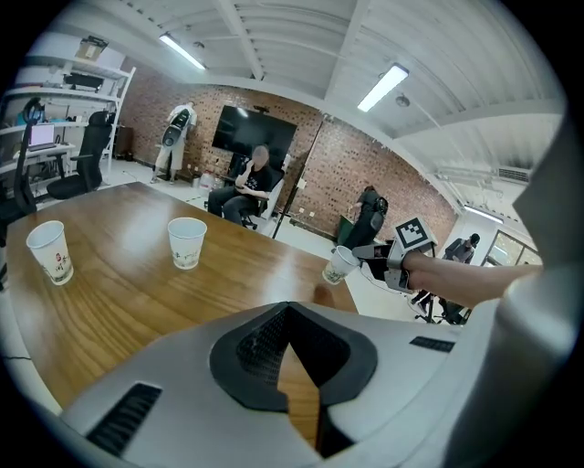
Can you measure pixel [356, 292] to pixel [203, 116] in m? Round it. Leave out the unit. 4.5
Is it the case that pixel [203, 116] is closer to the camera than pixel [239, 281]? no
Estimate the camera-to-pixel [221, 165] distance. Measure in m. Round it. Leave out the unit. 2.3
